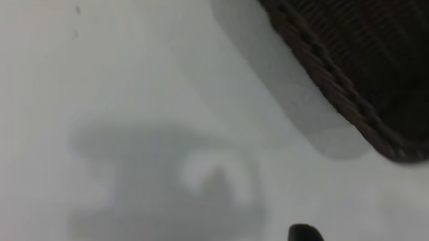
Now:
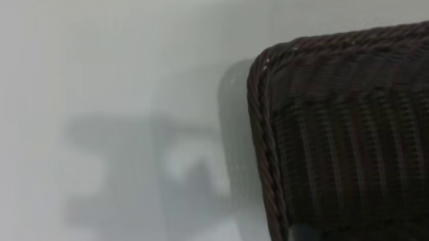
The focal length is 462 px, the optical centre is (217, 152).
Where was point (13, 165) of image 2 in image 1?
out of view
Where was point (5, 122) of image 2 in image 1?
out of view
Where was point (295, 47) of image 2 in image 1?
out of view
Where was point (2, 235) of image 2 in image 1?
out of view
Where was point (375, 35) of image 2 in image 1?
out of view
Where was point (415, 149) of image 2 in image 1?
out of view
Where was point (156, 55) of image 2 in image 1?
out of view
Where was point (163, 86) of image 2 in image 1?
out of view
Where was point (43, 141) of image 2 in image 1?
out of view
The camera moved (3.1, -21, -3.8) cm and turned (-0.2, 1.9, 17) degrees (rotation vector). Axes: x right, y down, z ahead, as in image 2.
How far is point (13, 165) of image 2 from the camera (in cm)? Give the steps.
Match in image 1: out of view, so can't triangulate
Depth: about 42.0 cm
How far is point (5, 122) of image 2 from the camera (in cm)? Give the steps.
Match in image 1: out of view, so can't triangulate
Depth: about 42.0 cm
